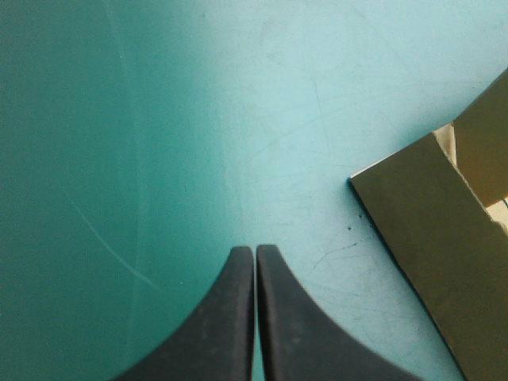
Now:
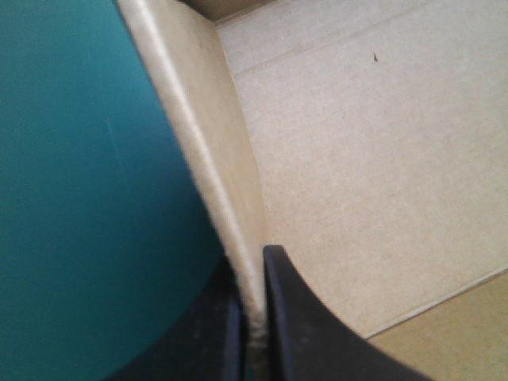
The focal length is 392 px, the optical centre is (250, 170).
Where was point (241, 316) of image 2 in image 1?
on the gripper
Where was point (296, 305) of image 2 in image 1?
on the gripper
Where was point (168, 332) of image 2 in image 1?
on the gripper
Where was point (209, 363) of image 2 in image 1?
on the gripper
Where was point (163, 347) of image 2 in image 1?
on the gripper
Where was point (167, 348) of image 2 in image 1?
on the gripper
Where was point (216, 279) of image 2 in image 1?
on the gripper
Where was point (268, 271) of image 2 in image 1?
on the gripper
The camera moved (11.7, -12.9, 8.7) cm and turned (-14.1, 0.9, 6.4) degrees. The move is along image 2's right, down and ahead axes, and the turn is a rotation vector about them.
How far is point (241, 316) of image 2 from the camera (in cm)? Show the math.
In image 1: it moves with the camera, so can't triangulate
Depth ≈ 8.5 cm
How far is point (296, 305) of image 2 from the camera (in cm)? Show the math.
In image 1: it moves with the camera, so can't triangulate
Depth ≈ 8.2 cm
